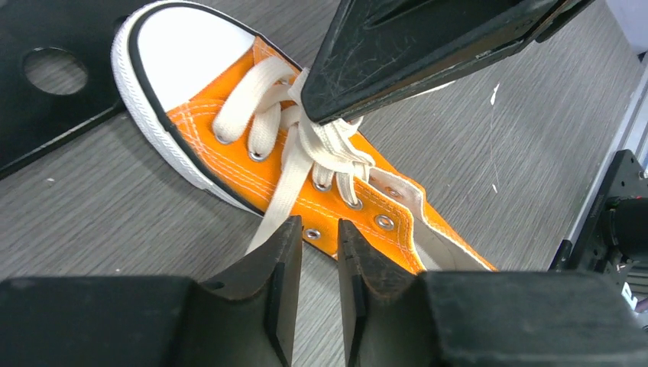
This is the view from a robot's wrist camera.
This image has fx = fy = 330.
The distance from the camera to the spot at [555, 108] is 34 cm.
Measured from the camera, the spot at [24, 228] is 15 cm away.
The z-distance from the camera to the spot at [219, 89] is 15 cm.
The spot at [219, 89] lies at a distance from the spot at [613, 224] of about 39 cm.
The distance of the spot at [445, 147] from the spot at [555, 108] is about 17 cm.
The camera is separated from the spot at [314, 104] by 12 cm.
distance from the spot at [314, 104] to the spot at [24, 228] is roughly 15 cm
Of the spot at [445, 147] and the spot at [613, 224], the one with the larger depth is the spot at [613, 224].
